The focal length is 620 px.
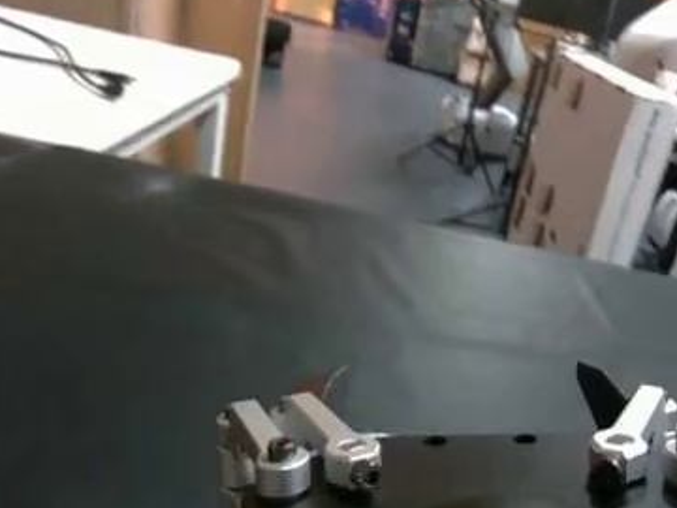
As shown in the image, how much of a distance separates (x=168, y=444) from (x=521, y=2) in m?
2.16

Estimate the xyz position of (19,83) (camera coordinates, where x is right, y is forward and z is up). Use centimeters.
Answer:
(-37.6, 80.3, 20.5)

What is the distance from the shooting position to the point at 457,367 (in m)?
0.40

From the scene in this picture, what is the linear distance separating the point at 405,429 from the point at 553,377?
0.12 m

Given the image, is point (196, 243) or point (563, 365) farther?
point (196, 243)

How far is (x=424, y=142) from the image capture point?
12.980 feet

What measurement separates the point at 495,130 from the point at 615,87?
2.52 metres

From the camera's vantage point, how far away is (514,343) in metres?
0.44

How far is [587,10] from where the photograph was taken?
196.9 cm

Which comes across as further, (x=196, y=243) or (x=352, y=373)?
(x=196, y=243)

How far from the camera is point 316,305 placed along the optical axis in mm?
446

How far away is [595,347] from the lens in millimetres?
446

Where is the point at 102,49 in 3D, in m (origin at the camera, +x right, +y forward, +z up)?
(-0.367, 1.037, 0.323)

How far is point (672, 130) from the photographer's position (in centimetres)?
118.9

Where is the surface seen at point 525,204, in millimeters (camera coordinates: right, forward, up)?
(600, 1910, 159)

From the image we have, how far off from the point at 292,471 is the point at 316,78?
519.2cm

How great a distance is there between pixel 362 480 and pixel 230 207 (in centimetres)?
43.5

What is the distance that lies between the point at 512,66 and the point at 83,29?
3.08m

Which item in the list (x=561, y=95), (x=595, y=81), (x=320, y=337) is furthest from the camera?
(x=561, y=95)

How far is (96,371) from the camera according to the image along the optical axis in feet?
1.18

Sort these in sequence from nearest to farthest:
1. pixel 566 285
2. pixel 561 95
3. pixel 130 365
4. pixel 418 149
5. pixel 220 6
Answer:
pixel 130 365
pixel 566 285
pixel 561 95
pixel 220 6
pixel 418 149

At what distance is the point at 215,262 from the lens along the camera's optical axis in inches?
18.88

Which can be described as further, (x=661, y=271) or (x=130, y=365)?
(x=661, y=271)
